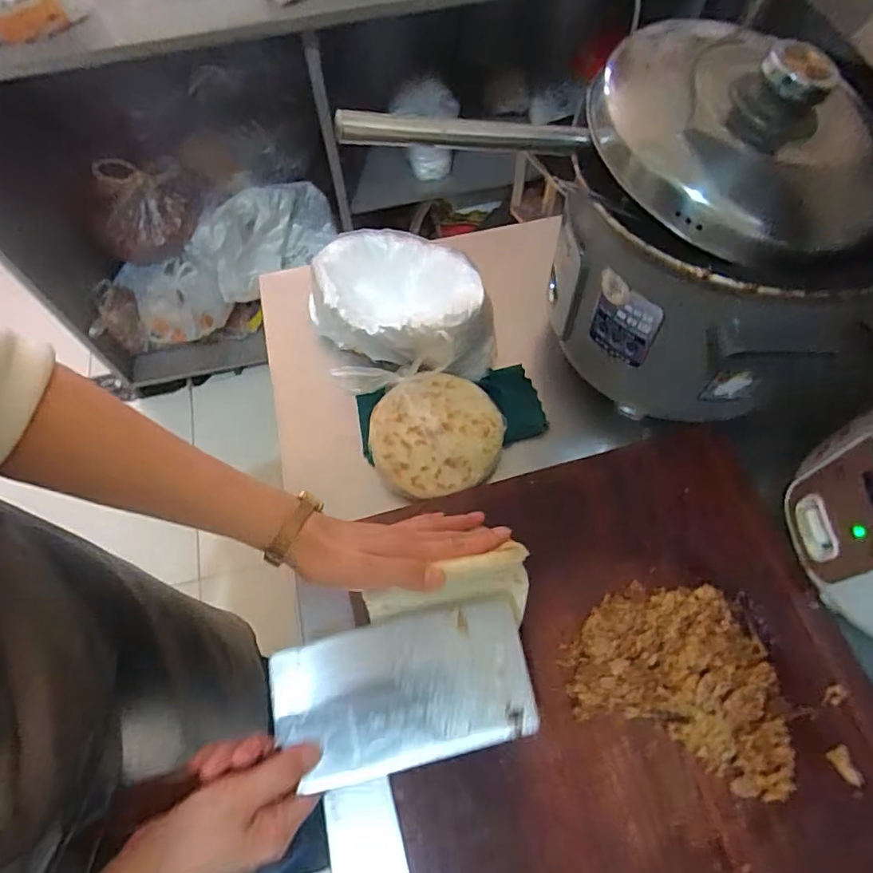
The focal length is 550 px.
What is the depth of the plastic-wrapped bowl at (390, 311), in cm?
56.9
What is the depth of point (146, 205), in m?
1.264
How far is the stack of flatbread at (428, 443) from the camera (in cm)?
53.3
